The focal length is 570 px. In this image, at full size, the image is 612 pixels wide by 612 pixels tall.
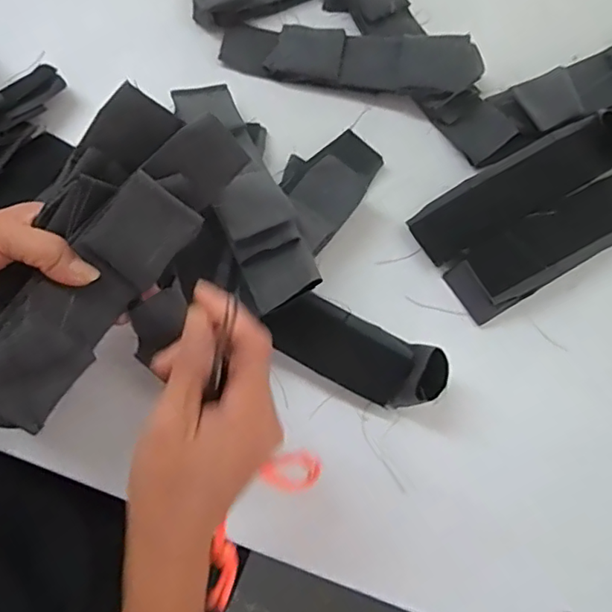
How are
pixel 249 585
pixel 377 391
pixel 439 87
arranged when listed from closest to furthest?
pixel 377 391, pixel 439 87, pixel 249 585

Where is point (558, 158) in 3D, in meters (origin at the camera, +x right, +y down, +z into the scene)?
(0.191, -0.113, 0.434)

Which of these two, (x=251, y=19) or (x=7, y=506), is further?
(x=251, y=19)

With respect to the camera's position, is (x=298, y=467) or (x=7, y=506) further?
(x=7, y=506)

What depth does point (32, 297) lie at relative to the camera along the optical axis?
0.961ft

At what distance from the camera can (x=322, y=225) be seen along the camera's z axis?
1.261ft

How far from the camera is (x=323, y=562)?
0.387 meters

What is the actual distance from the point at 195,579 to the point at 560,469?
10.04 inches

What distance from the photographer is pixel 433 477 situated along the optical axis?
397mm

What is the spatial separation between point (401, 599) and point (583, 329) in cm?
23.0

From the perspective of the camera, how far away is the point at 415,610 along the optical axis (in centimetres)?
38.5

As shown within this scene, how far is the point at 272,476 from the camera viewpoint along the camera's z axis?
33.0 cm

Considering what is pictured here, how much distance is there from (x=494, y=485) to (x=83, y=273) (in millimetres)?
293

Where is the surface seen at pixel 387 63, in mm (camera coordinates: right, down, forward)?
(64, -192, 435)

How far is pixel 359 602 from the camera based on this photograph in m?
1.092

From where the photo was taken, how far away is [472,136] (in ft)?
1.472

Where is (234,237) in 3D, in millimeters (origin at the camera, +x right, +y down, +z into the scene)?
(-45, -45, 353)

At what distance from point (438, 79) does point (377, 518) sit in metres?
0.323

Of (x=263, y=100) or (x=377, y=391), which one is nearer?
(x=377, y=391)

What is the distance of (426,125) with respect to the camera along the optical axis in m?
0.442

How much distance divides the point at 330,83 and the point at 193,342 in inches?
11.03

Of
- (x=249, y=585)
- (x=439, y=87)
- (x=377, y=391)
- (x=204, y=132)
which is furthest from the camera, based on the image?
(x=249, y=585)

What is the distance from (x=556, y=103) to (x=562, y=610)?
1.193 feet
